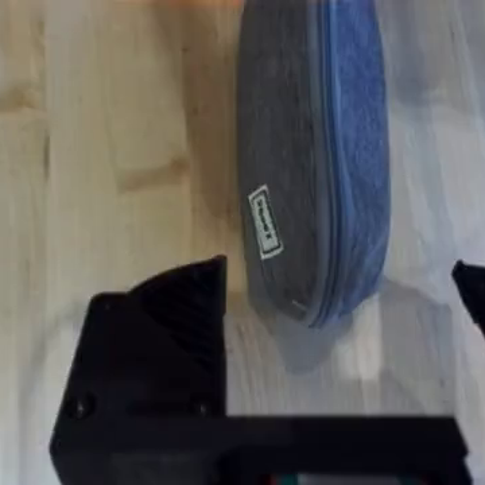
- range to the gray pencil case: 22 centimetres
